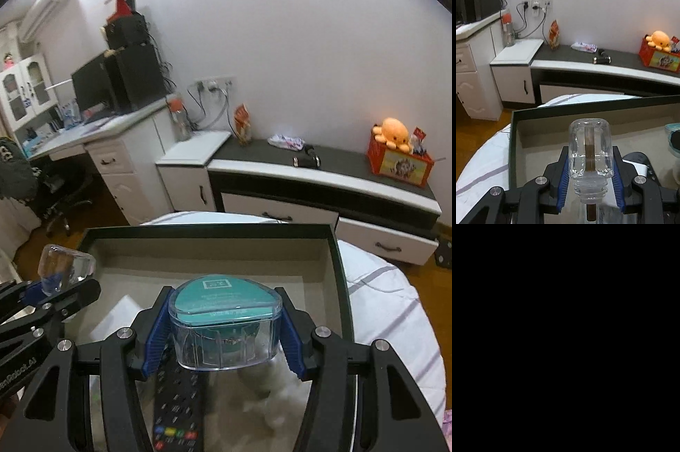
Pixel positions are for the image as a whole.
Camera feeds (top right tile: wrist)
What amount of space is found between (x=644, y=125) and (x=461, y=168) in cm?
114.7

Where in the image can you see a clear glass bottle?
(590, 150)

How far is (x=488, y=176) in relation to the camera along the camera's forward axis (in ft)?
0.58

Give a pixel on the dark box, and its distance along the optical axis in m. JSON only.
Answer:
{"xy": [512, 146], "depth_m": 0.160}

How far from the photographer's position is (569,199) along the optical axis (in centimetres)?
16.4

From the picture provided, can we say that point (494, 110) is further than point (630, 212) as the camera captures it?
Yes

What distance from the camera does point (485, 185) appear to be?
168mm

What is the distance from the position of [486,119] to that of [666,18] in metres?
1.67

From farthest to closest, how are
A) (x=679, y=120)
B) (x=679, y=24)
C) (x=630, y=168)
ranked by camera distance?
(x=679, y=24) → (x=679, y=120) → (x=630, y=168)

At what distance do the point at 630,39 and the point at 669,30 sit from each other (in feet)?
1.21

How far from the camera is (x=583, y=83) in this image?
3.293 feet

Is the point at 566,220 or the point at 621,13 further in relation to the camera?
the point at 621,13

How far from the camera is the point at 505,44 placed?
1.08 meters

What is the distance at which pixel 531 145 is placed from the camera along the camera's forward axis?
0.699 feet

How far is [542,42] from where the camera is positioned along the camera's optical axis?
44.51 inches

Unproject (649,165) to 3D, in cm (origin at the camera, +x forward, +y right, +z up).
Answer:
(17.2, 10.3, -7.0)

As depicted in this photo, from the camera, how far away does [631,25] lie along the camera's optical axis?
0.99m

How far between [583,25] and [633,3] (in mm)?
420

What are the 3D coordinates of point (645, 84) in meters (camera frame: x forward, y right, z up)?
(0.937, 0.521, 0.188)
